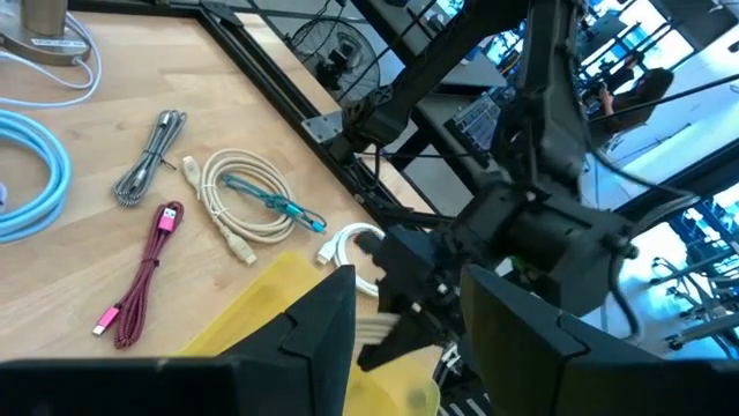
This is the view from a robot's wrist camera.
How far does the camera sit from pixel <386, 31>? 101 cm
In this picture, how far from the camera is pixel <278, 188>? 56 cm
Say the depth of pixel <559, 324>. 7 cm
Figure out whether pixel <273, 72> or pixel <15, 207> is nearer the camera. pixel <15, 207>
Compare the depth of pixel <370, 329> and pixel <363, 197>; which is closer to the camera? pixel <370, 329>
